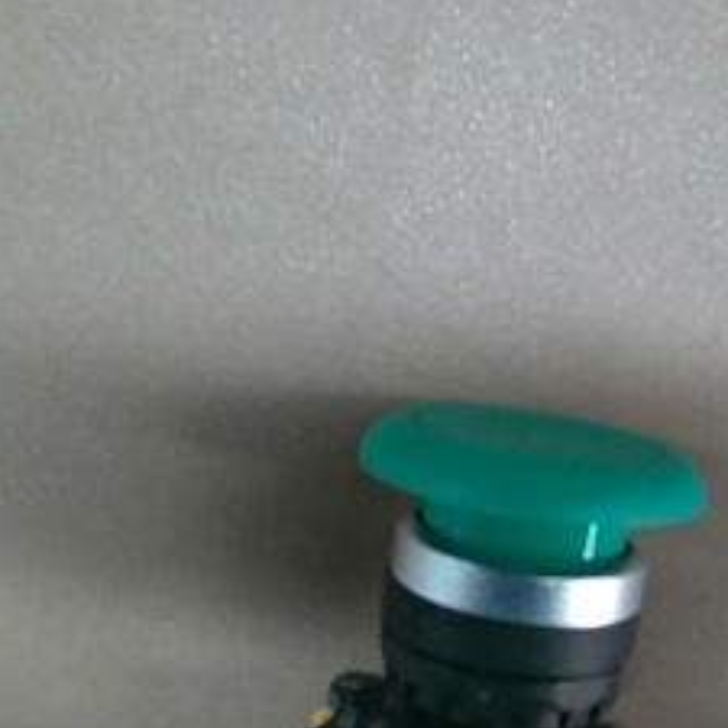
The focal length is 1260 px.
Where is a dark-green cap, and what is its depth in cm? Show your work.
Location: (519, 486)
Opposite edges: (362, 461), (686, 520)
Span in pixels = sqrt((686 - 362)**2 + (520 - 461)**2) = 329 px
True span ~ 3.7 cm
Distance from the camera = focal length * true span / span in pixels = 1260 * 3.7 / 329 = 14.2 cm
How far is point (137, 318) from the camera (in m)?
0.158
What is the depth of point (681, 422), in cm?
15.9
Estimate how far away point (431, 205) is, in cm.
15.6
